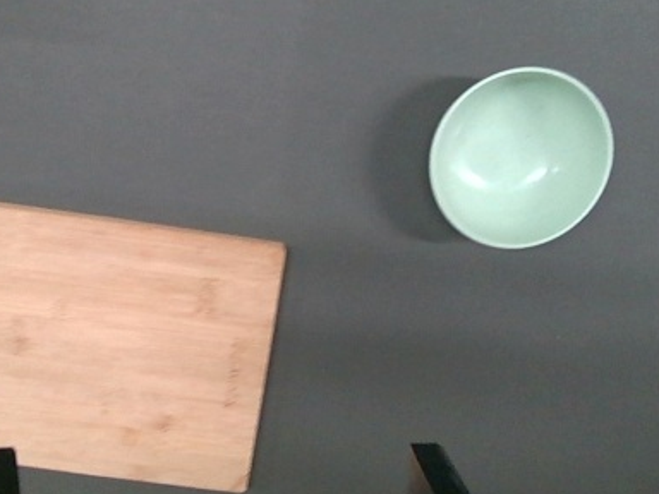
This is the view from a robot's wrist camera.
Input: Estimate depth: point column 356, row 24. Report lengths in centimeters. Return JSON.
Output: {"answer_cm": 51.5}
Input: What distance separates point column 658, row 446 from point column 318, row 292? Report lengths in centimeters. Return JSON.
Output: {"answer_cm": 35.3}
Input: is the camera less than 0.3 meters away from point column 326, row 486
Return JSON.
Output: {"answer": false}
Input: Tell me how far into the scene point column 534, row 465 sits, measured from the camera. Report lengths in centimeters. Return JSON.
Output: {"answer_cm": 64.1}
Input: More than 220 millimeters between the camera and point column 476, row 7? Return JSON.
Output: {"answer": true}
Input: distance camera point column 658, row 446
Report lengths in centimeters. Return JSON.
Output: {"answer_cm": 64.9}
